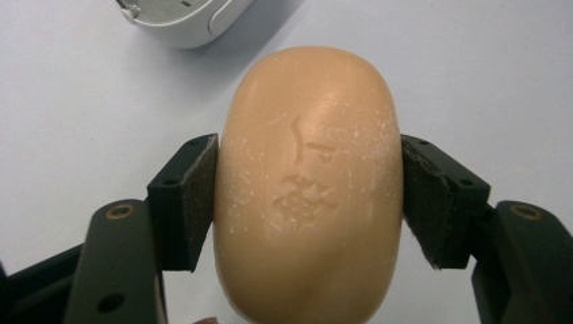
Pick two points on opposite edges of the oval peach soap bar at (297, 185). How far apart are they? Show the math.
Physical span ≈ 5.6 cm
Edges: (216, 185), (402, 185)
Apparent span = 402 − 216 = 186 px
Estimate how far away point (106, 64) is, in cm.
22.3
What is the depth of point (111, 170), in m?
0.20
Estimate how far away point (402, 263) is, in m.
0.18
